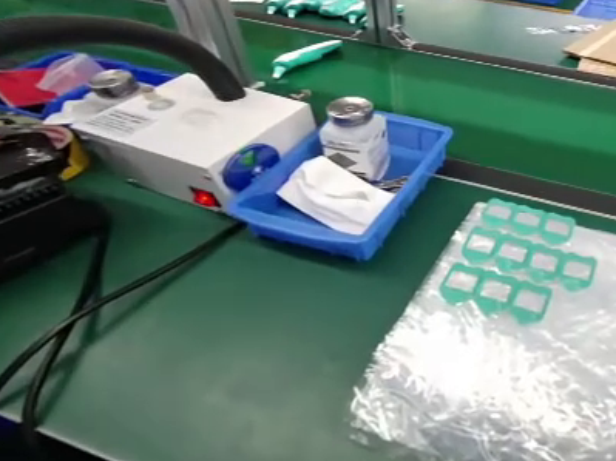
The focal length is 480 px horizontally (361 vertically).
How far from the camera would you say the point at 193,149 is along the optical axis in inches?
19.17

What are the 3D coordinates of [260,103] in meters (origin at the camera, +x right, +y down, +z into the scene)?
(-0.053, -0.167, 0.521)

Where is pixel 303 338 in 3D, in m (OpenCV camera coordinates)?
(0.003, 0.108, 0.455)

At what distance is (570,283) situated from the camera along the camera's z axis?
0.393m

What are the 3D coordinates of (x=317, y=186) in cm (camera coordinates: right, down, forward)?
(0.6, -5.5, 51.5)

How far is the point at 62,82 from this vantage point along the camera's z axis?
2.230 feet

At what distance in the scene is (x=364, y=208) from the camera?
1.665ft

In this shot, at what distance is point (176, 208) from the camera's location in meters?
0.601

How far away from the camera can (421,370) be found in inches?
15.32

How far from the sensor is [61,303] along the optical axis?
1.726 feet

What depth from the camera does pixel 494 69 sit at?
0.734m

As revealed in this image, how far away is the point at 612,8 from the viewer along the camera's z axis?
1283 millimetres
